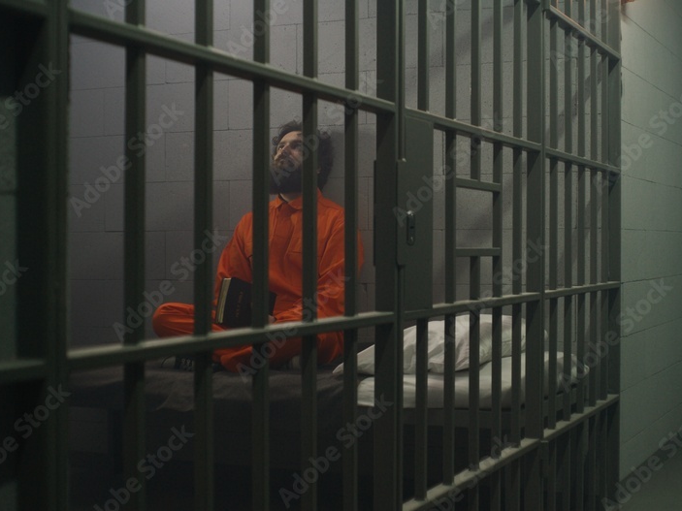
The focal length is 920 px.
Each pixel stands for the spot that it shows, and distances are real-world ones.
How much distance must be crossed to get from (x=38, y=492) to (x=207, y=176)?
1.57 feet

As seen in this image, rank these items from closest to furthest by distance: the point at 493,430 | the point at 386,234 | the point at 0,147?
the point at 0,147, the point at 386,234, the point at 493,430

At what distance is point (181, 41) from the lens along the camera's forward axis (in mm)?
1247

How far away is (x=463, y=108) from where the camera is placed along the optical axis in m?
3.59

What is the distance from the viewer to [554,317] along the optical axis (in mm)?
2728

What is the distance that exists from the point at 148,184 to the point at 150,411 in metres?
1.29

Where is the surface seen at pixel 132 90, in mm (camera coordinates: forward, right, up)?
(1182, -264, 209)

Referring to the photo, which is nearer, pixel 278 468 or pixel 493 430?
pixel 493 430

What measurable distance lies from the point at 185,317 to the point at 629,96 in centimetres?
195

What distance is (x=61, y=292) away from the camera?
40.8 inches

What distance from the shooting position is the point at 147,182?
13.9 ft

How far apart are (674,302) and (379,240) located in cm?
298

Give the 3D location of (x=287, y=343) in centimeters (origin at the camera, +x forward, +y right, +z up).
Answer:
(344, -20, -33)

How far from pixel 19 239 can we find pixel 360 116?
2852 mm

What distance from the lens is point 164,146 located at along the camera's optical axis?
13.9 feet

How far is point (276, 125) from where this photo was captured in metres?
4.06

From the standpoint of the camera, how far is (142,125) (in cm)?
119

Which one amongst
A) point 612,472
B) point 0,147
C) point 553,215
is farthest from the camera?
point 612,472

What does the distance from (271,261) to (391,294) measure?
6.75ft

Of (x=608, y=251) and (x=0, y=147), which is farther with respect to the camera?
(x=608, y=251)

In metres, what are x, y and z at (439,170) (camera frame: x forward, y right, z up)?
(3.62, 0.39, 0.34)

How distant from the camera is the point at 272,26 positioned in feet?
13.2
